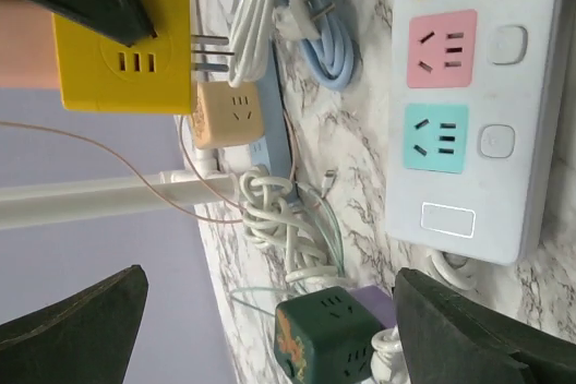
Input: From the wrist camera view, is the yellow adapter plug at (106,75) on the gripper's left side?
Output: yes
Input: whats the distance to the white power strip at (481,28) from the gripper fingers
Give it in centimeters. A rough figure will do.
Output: 15
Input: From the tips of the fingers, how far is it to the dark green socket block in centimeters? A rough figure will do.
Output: 16
